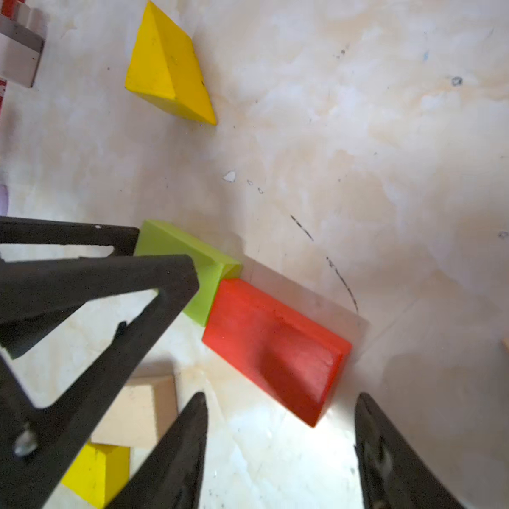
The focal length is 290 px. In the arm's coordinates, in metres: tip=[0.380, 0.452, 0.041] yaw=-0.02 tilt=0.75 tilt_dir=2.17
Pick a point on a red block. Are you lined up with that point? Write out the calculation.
Red block: at (263, 339)
Where the gripper would land if lowered straight down: (290, 402)
Error right in the image ≈ -0.011 m
Error up in the image ≈ 0.020 m
Image right, in the arm's axes = (cos(yaw), sin(yaw)) = (cos(-0.02), sin(-0.02)) = (1.000, -0.020)
Image up, in the arm's axes = (-sin(yaw), cos(yaw)) = (0.020, 1.000)
Move = error right × image right + error up × image up = -0.011 × (1.000, -0.020) + 0.020 × (0.020, 1.000) = (-0.011, 0.020) m
New position = tip + move = (0.380, 0.452) + (-0.011, 0.020) = (0.369, 0.472) m
Distance to move = √((-0.011)² + 0.020²) = 0.023 m
Lined up (within 0.02 m)? 0.023 ≥ 0.02, so no
